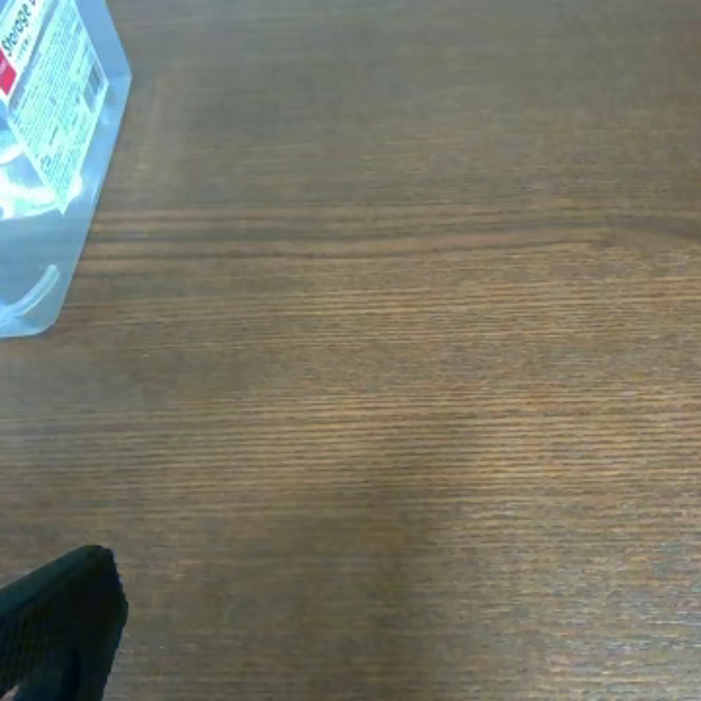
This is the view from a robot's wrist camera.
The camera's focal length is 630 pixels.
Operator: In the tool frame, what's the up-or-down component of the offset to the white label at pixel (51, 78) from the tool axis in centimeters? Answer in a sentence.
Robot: Shift 6.6 cm up to line up.
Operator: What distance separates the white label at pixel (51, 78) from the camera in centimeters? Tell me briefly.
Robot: 23.5 cm from the camera.
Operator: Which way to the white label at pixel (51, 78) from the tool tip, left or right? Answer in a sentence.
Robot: Pretty sure it's left.
